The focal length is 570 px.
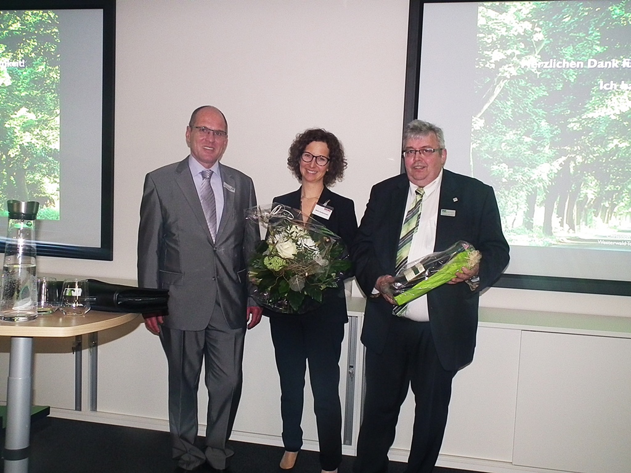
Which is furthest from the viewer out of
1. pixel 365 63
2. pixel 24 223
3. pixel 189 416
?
pixel 365 63

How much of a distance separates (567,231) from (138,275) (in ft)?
8.35

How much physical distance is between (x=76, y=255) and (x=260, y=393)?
1717 millimetres

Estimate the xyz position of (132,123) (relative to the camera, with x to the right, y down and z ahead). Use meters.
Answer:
(-1.29, -0.80, 4.03)

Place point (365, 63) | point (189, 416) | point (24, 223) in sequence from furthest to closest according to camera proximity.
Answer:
point (365, 63) → point (189, 416) → point (24, 223)

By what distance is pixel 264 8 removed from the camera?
12.5ft

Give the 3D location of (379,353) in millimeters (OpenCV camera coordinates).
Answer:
(327, 596, 2887)

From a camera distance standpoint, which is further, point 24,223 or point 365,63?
point 365,63

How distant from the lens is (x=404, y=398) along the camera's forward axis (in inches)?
117

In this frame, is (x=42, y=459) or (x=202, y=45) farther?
(x=202, y=45)

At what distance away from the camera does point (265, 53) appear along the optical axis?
383cm

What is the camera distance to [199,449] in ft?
10.8

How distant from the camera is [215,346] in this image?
3.11 metres

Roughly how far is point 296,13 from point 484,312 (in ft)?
7.50

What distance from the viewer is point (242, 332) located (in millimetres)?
3172

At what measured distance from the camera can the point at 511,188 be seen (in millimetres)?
3545

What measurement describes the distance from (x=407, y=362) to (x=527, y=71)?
194 cm

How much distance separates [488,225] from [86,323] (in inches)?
74.4

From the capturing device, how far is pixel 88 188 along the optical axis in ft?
13.4

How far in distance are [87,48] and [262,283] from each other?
242 centimetres

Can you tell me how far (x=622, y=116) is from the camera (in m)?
3.39

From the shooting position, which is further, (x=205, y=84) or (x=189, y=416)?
(x=205, y=84)

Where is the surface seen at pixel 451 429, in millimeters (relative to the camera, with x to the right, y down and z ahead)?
(798, 1130, 3326)
